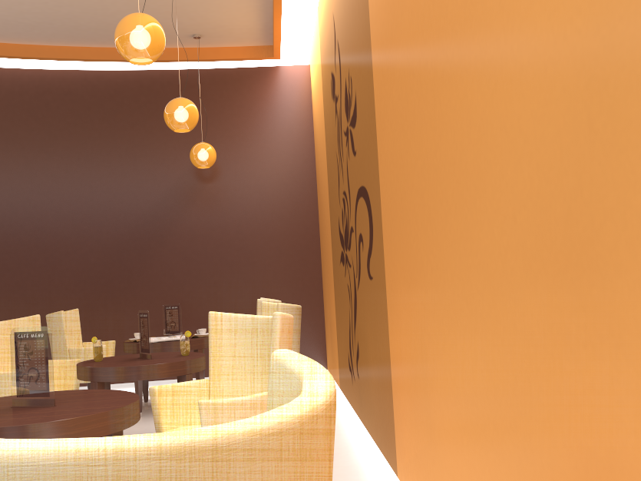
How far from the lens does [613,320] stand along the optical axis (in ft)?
3.96

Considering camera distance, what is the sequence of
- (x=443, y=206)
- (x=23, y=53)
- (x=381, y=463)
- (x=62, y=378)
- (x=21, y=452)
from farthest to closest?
(x=23, y=53) > (x=62, y=378) > (x=381, y=463) > (x=443, y=206) > (x=21, y=452)

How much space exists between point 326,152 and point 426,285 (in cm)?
421

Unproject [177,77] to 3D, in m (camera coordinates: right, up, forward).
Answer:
(-1.72, 1.96, 8.19)

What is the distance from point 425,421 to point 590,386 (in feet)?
5.08

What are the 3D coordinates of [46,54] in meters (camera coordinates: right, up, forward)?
(-3.11, 2.10, 7.65)

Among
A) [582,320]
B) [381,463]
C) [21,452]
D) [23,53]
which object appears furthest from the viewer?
[23,53]

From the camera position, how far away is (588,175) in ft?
4.19

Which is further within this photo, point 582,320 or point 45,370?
point 45,370

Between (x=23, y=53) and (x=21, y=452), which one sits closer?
(x=21, y=452)

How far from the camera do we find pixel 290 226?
26.9 feet

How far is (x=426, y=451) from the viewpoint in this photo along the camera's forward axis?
9.17 feet

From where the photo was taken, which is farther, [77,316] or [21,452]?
[77,316]

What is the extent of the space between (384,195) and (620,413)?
7.72 feet

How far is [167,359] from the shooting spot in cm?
449

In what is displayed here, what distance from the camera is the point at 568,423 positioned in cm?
141

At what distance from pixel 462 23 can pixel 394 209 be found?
131cm

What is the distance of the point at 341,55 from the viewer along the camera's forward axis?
16.6ft

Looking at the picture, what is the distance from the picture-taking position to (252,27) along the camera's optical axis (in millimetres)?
7571

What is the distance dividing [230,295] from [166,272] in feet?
2.66

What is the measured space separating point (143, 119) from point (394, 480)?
5.70 metres

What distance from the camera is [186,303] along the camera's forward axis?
801 cm

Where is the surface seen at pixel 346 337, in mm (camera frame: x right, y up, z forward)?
(219, -819, 5735)
